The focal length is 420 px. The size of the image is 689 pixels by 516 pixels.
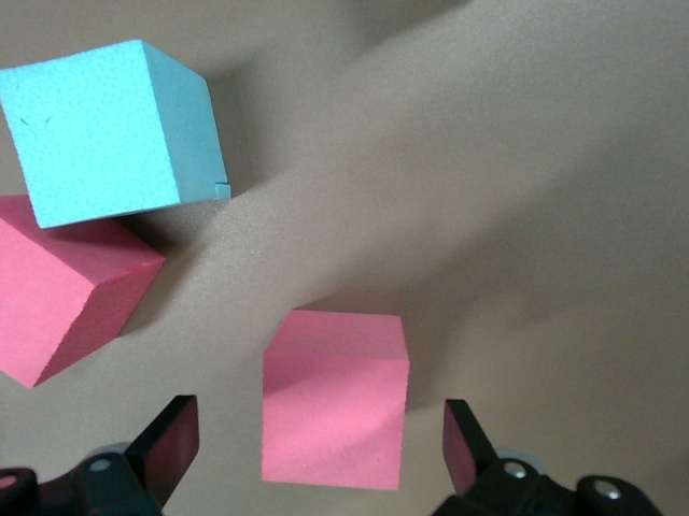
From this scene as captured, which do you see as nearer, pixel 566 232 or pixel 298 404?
pixel 298 404

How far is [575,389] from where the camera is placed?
227 millimetres

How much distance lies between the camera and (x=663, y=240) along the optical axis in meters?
0.209

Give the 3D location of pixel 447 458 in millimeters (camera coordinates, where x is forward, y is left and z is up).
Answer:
(146, -35, -69)

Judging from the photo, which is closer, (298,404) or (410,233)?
(298,404)

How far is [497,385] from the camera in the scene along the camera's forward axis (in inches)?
9.02

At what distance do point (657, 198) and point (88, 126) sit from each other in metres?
0.256

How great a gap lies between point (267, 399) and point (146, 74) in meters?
0.133

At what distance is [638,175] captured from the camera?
0.204m

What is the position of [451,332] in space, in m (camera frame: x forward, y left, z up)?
(0.225, -0.056, -0.038)

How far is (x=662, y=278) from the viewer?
213mm

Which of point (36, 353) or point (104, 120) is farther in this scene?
point (36, 353)

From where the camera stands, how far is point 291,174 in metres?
0.213

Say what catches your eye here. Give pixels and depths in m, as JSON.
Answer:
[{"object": "red block", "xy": [54, 290], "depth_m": 0.169}, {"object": "pinkish-red block", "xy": [336, 415], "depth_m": 0.173}, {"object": "light blue block", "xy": [109, 129], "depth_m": 0.153}]

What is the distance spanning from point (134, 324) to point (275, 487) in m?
0.128

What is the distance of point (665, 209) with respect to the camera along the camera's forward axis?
0.206 meters

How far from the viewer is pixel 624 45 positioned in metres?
0.193

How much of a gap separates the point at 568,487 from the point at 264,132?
0.260 metres
